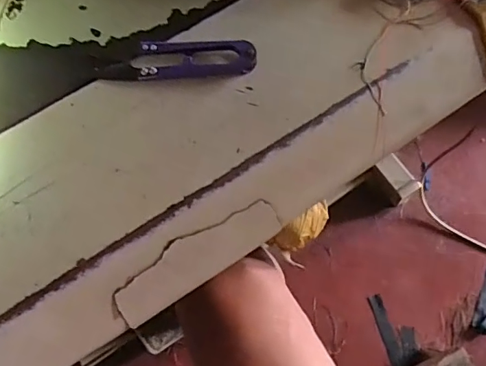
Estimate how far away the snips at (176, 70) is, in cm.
28.2
